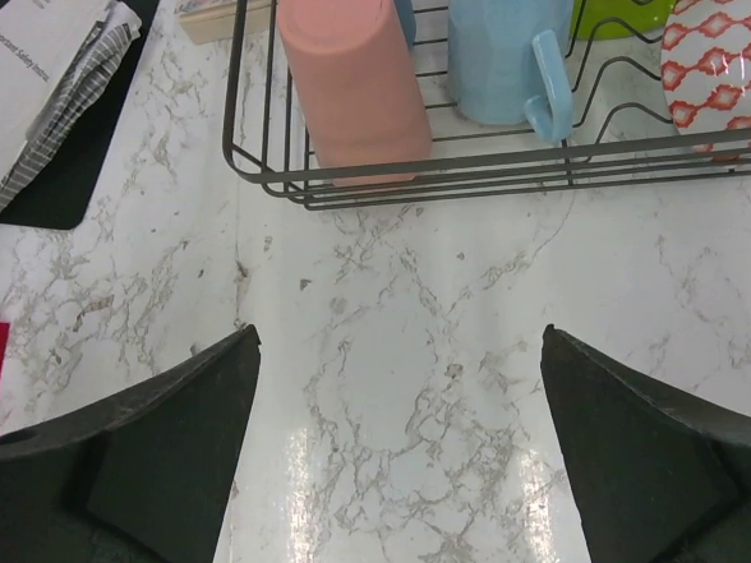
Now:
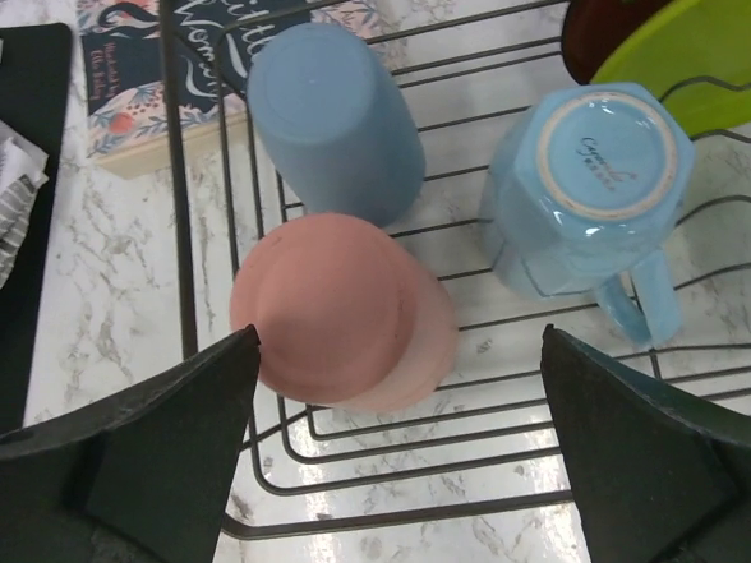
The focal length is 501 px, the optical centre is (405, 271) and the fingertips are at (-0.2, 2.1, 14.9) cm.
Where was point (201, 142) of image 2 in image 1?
[256, 16]
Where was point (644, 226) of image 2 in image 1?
out of view
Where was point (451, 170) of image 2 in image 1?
[432, 38]
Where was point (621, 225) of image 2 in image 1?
out of view
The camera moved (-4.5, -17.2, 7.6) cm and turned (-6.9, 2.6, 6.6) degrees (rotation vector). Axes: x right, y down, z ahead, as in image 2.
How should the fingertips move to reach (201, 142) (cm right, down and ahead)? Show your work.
Same point in image 1: (256, 16)
Lens distortion: small
With the camera's turn undone = (256, 16) rotated by (6.9, -2.6, -6.6) degrees = (184, -48)
Shift in y = -48 - 142 = -190 px
Pixels from centre = -48 - 271 = -319 px
Depth = (focal length * move down - pixels from centre * move ahead) / shift = (501 * (-17.2) - (-319) * 7.6) / (-190) = (-8617.2 - (-2424.4)) / (-190) = -6192.8 / (-190) = 32.6 cm
Right of the camera ≈ -13.4 cm
Down from the camera ≈ -8.5 cm
From the fingertips = (right, down, depth) - fingertips = (-13.4, -8.5, 32.6) - (-0.2, 2.1, 14.9) = (-13.2, -10.6, 17.7) cm
Is that point where the fingertips would close? no
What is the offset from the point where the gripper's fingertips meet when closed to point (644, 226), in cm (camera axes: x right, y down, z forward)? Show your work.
Same point in image 1: out of view, so can't triangulate
Depth ≈ 17.0 cm
Right of the camera = (x - centre x) * depth / focal length = (644 - 405) * 17.0 / 501 = 8.1 cm
Down from the camera = (y - centre y) * depth / focal length = (226 - 271) * 17.0 / 501 = -1.5 cm
From the fingertips = (right, down, depth) - fingertips = (8.1, -1.5, 17.0) - (-0.2, 2.1, 14.9) = (8.3, -3.6, 2.1) cm
Is that point where the fingertips would close? no
